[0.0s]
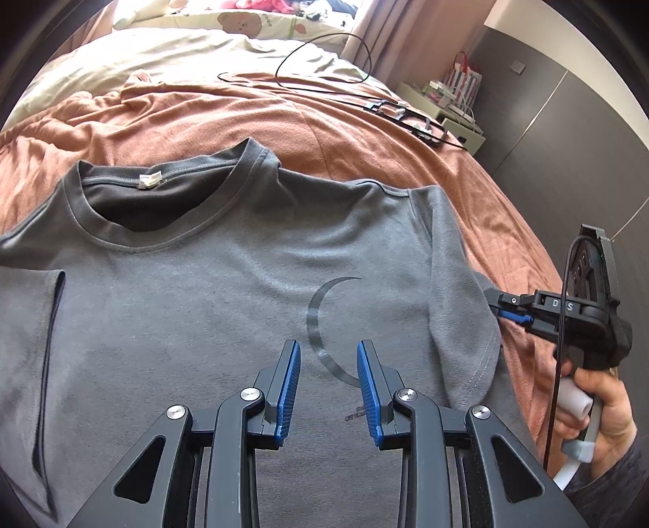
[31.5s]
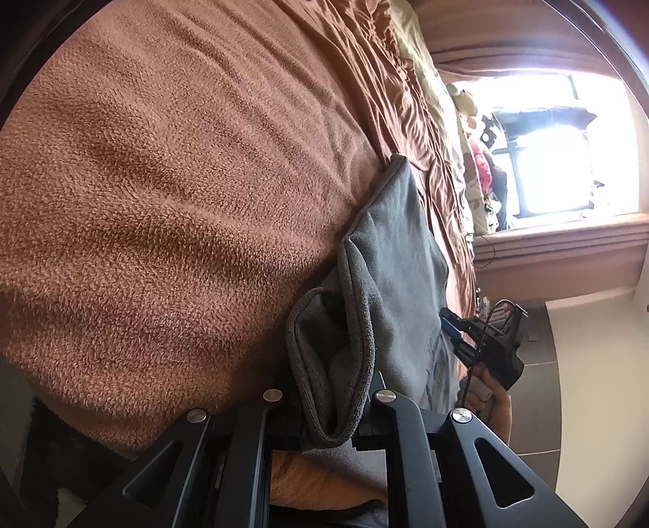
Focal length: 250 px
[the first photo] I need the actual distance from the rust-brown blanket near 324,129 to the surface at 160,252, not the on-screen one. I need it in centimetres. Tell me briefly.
approx 23 centimetres
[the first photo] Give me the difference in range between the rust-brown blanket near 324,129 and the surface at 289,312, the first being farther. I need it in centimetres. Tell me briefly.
Roughly 10 centimetres.
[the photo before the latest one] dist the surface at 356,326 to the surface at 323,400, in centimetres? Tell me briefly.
Straight line: 6 centimetres.
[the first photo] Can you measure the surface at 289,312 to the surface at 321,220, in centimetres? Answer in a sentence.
That's roughly 10 centimetres.
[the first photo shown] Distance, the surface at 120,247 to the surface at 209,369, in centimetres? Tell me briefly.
Somewhere around 12 centimetres.
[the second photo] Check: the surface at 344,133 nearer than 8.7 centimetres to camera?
no
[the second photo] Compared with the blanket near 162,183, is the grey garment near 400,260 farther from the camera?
yes
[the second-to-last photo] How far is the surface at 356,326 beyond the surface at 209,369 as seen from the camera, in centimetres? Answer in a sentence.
That's about 4 centimetres.
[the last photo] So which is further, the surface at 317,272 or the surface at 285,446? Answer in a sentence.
My answer is the surface at 317,272.
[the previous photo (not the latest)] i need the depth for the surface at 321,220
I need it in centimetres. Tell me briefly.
Maybe 22 centimetres.
